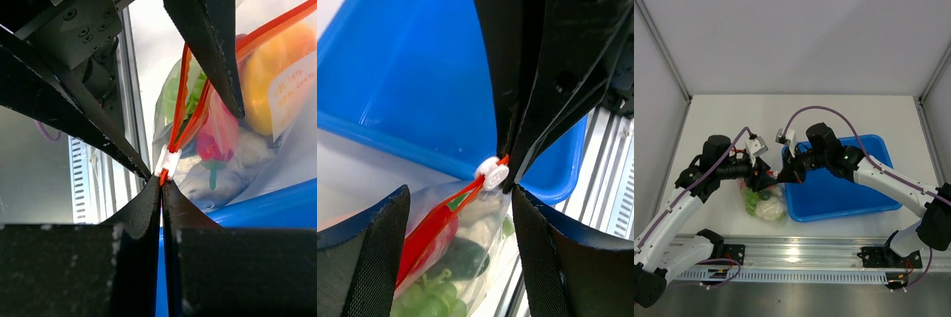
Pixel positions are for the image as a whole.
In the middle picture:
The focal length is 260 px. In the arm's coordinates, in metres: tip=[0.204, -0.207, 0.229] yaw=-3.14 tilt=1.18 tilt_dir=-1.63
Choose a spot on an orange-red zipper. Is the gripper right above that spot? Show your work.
Orange-red zipper: at (431, 228)
Where the gripper would land: (460, 191)
Gap right in the picture ≈ -0.015 m
Gap up in the picture ≈ -0.021 m
Picture right, in the arm's axes = (cos(yaw), sin(yaw)) = (cos(-3.14), sin(-3.14)) = (-1.000, -0.002)
Picture up, in the arm's axes = (-sin(yaw), cos(yaw)) = (0.002, -1.000)
Move = gap right × picture right + gap up × picture up = -0.015 × (-1.000, -0.002) + (-0.021) × (0.002, -1.000) = (0.015, 0.021) m
Target = tip + move = (0.204, -0.207) + (0.015, 0.021) = (0.219, -0.186) m
Length of the move = √(0.015² + 0.021²) = 0.026 m
Lined up (within 0.02 m)? 0.026 ≥ 0.02, so no
